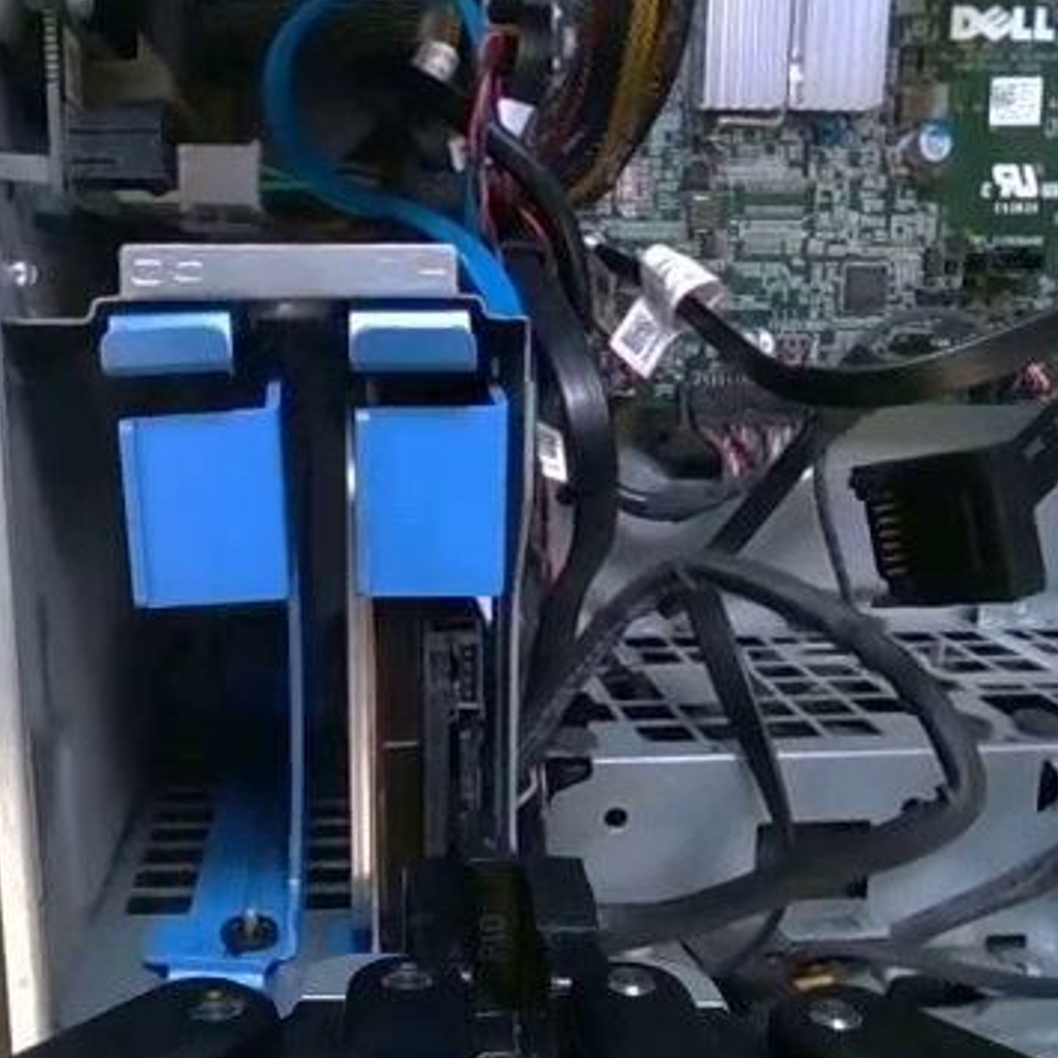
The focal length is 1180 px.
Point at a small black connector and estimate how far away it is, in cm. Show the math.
Position in the image: (952, 517)
Endpoints: (876, 543), (1031, 517)
Size in pixels = √((1031 − 876)² + (543 − 517)²) = 157 px
Physical size ≈ 1.4 cm
Distance from the camera = focal length × physical size ÷ size in pixels = 1180 × 1.4 ÷ 157 = 10.5 cm
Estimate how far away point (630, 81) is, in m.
0.216
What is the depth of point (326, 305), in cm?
15.6
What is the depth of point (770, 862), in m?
0.235
